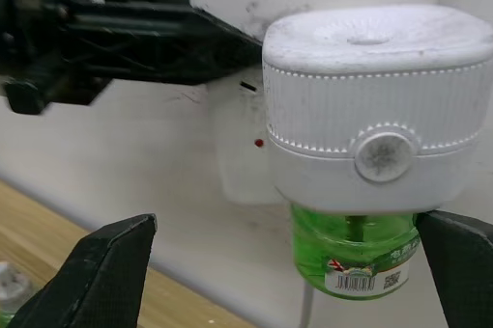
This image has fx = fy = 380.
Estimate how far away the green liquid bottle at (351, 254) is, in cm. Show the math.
Real size ≈ 3.5 cm
Opposite edges: (294, 250), (408, 259)
Apparent size = √((408 − 294)² + (259 − 250)²) = 114 px
Depth = focal length × real size / apparent size = 380 × 3.5 / 114 = 11.7 cm
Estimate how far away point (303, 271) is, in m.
0.127
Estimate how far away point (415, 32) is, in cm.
8.7
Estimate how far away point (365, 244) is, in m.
0.109
